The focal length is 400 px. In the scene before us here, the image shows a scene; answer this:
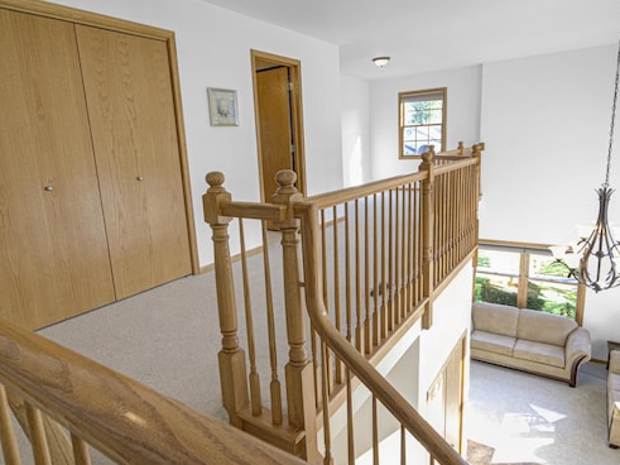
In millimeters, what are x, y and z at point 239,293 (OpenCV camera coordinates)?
(-525, 452, 2976)

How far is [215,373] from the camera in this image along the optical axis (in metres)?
1.99

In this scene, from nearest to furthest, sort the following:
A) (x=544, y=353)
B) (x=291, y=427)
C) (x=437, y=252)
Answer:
(x=291, y=427)
(x=437, y=252)
(x=544, y=353)

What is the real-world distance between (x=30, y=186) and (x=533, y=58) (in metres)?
6.95

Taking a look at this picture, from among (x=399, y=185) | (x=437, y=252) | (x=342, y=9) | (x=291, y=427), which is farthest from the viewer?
(x=342, y=9)

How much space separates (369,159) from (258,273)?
5312mm

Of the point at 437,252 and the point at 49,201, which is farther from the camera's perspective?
the point at 437,252

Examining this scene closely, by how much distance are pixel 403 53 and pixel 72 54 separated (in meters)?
4.44

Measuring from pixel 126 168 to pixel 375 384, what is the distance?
2.30 meters

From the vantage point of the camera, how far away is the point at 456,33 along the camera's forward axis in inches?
184

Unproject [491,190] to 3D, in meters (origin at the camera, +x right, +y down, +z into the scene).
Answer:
(3.19, -0.75, 7.05)

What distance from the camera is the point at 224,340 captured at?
5.22 feet

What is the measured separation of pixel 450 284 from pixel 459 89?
4933mm

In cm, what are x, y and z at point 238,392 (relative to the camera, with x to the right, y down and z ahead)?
(-29, 65, 165)

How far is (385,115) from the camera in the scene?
26.2 feet

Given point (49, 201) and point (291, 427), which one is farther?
point (49, 201)

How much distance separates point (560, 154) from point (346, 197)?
6.14 m

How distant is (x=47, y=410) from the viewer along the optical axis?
0.50 metres

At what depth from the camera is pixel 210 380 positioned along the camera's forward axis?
1.93 meters

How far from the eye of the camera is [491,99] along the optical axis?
6.72 meters

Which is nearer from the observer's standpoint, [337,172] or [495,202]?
[337,172]

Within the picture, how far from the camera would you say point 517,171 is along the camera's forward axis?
6.76 metres

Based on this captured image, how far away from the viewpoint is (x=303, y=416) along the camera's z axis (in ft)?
5.10
